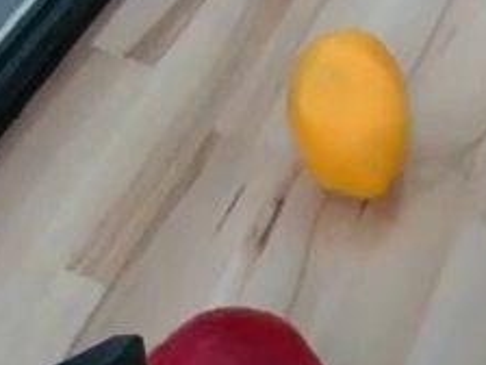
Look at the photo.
Question: In this gripper camera view, is the orange fruit at (346, 101) too wide to fit between fingers that open to 2.9 inches?
Answer: no

Question: Which direction must the orange fruit at (346, 101) be moved, horizontally, to be centred in the photograph?
Answer: left

